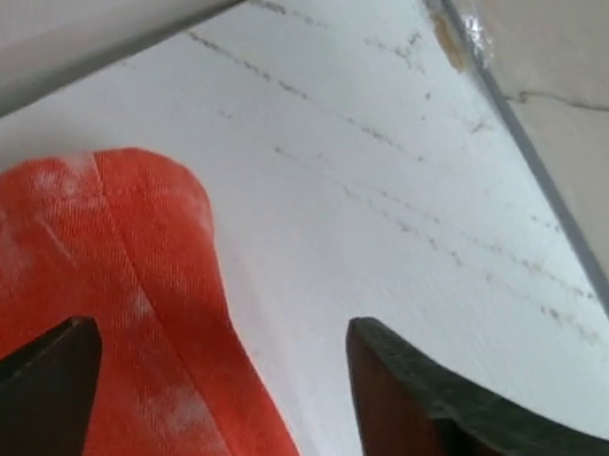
[request] What is the separation between the fingertips and the cloth at (127, 427)?
[reply] Around 3.4 inches to the cloth at (127, 427).
